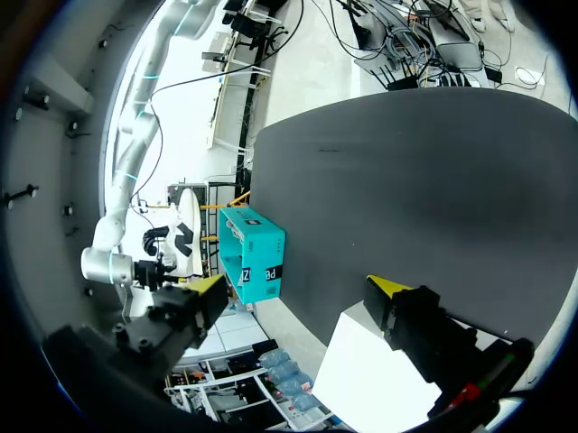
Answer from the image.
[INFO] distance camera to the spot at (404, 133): 30 centimetres
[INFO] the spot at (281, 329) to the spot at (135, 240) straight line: 296 centimetres
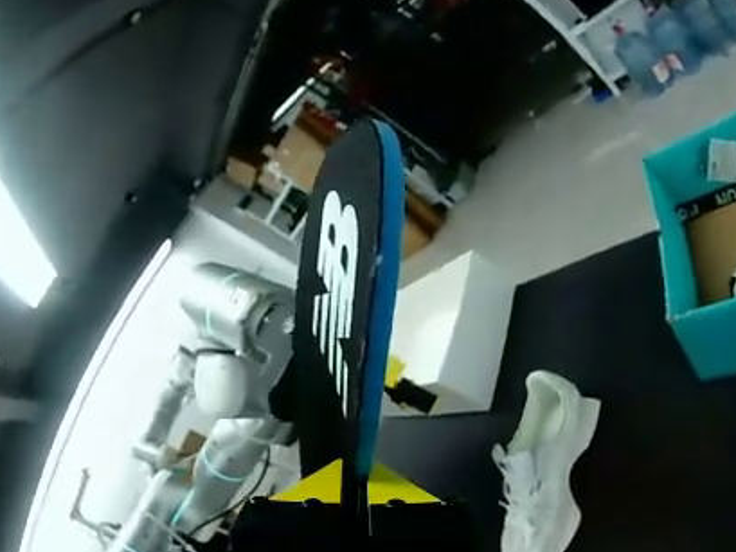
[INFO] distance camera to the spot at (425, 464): 72 centimetres
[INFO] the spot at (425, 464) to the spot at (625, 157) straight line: 208 centimetres
